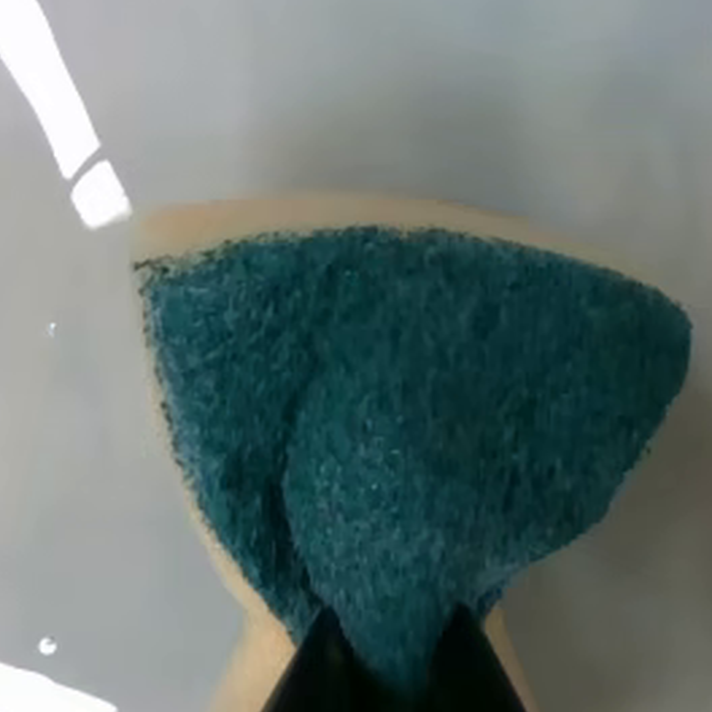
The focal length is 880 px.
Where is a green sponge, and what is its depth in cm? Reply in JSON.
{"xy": [419, 376], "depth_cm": 9.9}
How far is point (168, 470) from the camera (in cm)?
12.5
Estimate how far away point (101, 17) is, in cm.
11.7
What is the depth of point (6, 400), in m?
0.123
